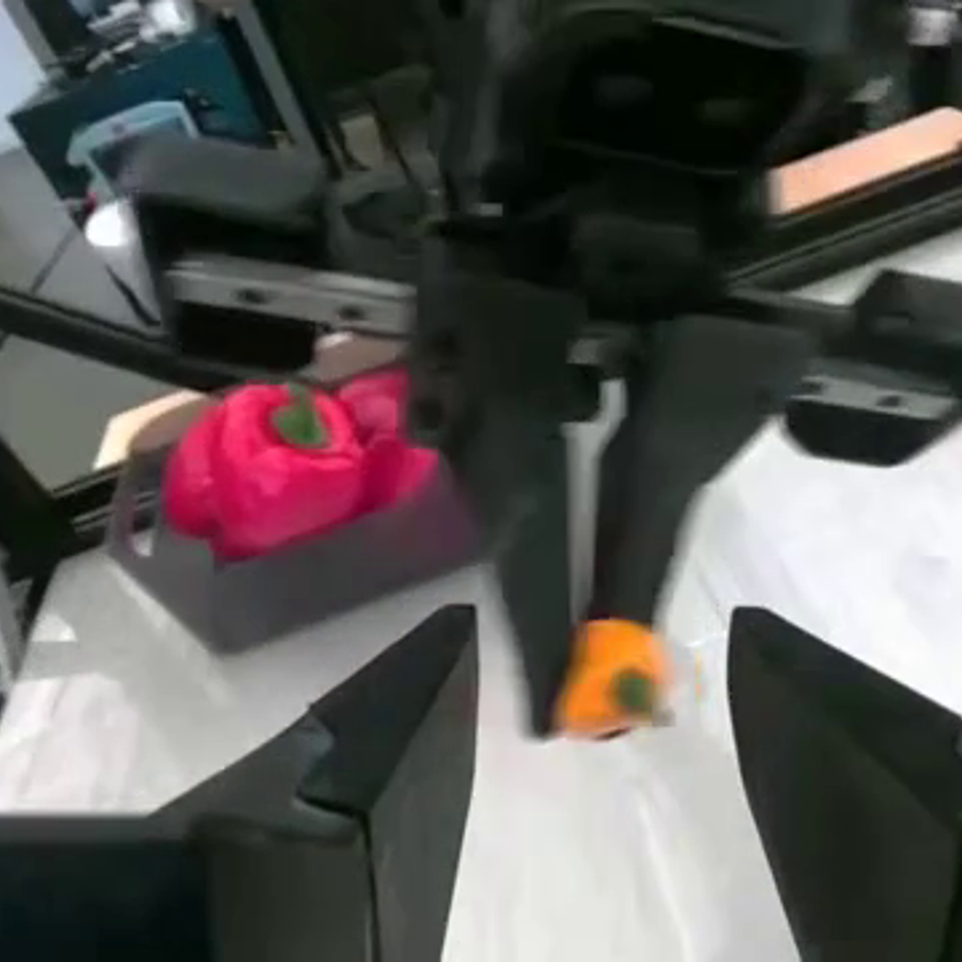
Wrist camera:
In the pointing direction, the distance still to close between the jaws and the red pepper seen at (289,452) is twenty-eight centimetres.
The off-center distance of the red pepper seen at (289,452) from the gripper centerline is twelve centimetres to the left.
